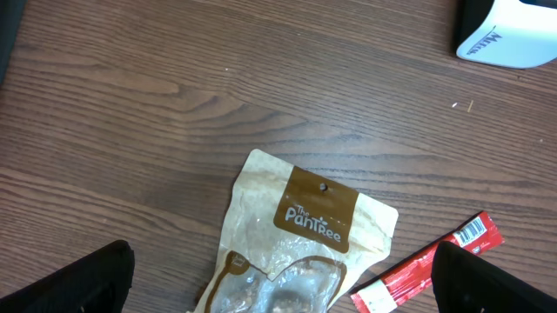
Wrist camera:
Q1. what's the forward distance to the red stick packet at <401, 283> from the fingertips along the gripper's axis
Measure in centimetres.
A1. 11.6 centimetres

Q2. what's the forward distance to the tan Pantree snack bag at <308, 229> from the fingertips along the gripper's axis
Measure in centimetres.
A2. 12.3 centimetres

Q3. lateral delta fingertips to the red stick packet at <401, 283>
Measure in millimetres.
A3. 116 millimetres to the right

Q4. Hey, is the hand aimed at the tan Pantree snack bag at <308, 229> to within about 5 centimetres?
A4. No

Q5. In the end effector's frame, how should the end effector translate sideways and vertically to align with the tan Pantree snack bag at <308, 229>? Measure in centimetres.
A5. 2.6 centimetres to the right, 9.3 centimetres down

